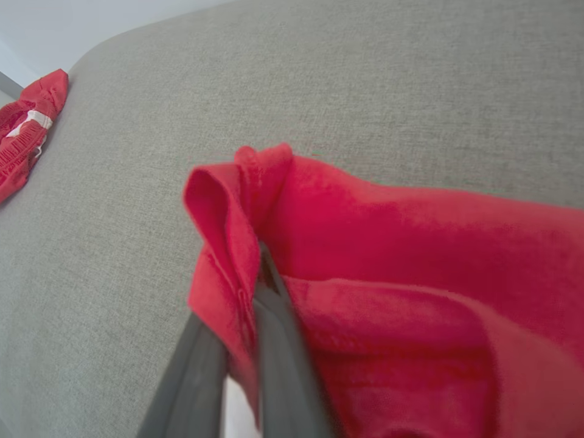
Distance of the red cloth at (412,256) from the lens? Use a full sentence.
In this image, the depth of the red cloth at (412,256) is roughly 0.113 m.

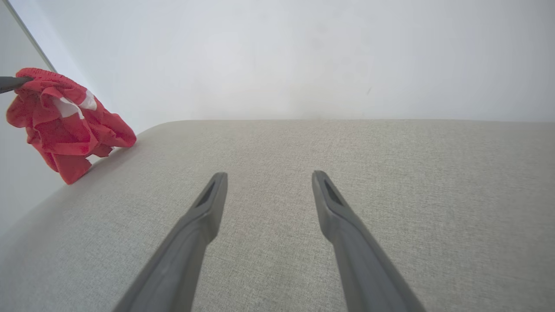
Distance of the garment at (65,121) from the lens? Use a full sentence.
In this image, the depth of the garment at (65,121) is roughly 0.362 m.

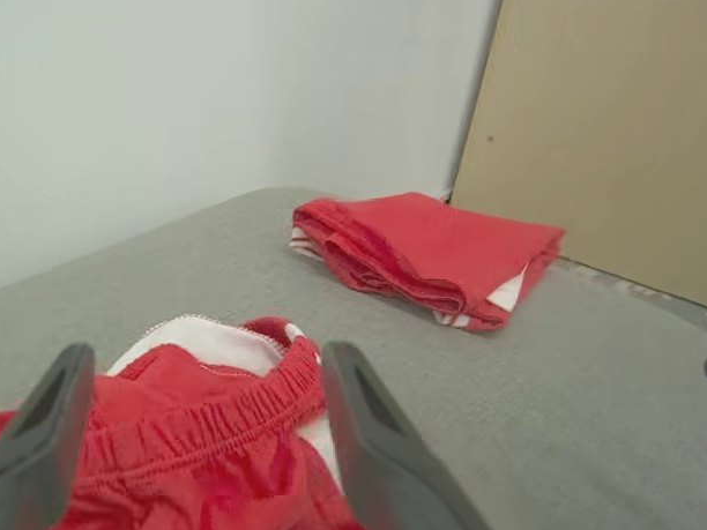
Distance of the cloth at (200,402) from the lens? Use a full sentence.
In this image, the depth of the cloth at (200,402) is roughly 0.188 m.

